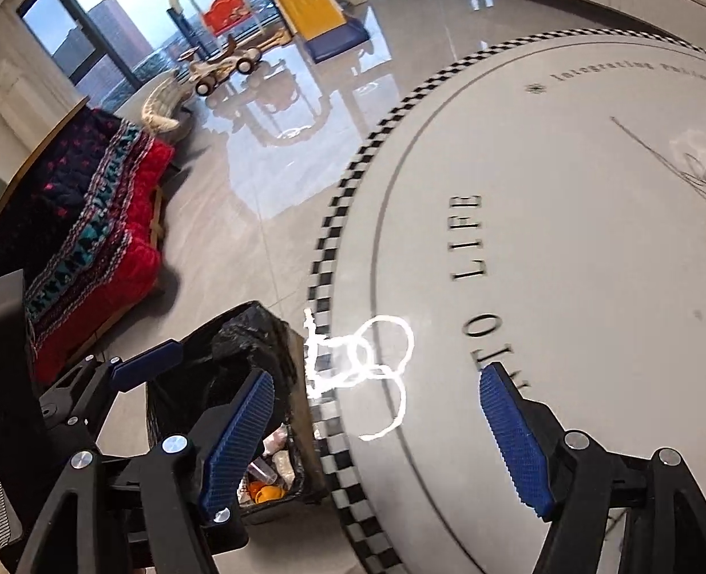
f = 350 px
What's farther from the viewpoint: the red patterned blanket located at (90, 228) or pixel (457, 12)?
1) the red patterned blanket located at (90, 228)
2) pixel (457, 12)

2) pixel (457, 12)

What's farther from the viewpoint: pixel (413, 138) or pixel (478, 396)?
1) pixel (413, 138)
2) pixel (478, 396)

1) pixel (413, 138)

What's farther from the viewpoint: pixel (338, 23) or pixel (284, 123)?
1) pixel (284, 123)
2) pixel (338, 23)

2) pixel (338, 23)

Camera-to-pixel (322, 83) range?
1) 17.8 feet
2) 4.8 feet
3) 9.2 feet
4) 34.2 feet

2) 4.8 feet

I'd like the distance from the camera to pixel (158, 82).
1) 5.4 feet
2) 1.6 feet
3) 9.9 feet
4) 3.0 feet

1) 5.4 feet

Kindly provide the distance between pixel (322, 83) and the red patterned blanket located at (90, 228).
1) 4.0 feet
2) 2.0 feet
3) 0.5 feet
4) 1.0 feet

1) 4.0 feet

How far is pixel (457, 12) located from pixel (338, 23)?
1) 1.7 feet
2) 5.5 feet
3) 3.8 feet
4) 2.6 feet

4) 2.6 feet

